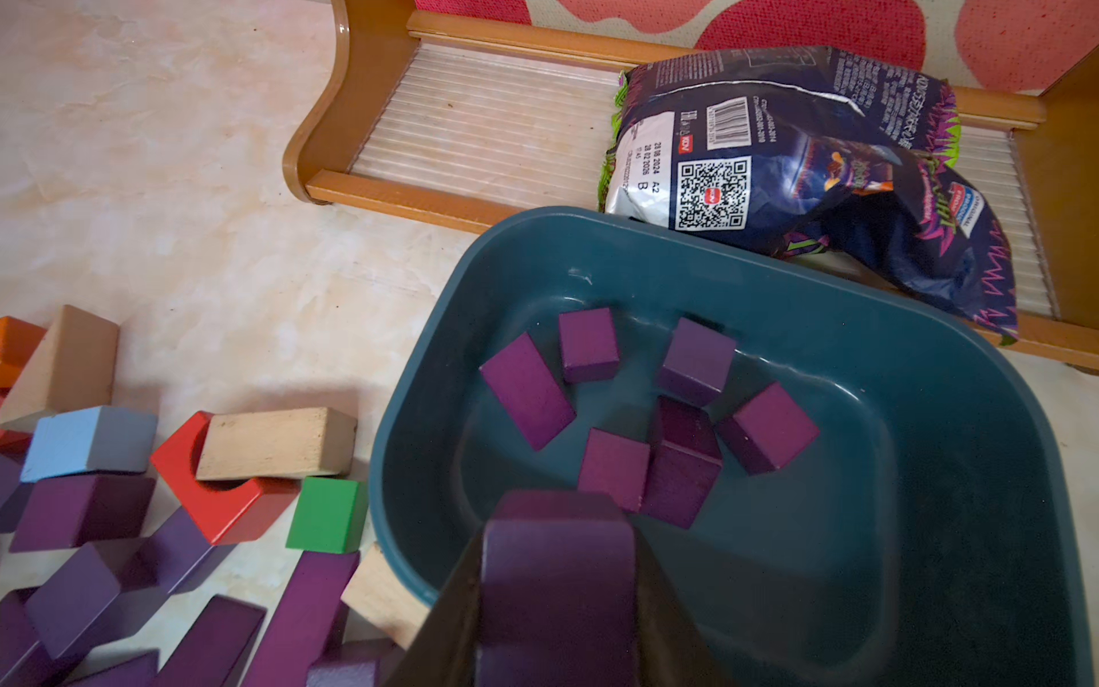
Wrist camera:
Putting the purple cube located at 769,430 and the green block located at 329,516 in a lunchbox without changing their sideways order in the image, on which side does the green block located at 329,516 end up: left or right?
left

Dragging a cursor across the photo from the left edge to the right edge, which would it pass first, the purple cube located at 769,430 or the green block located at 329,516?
the green block

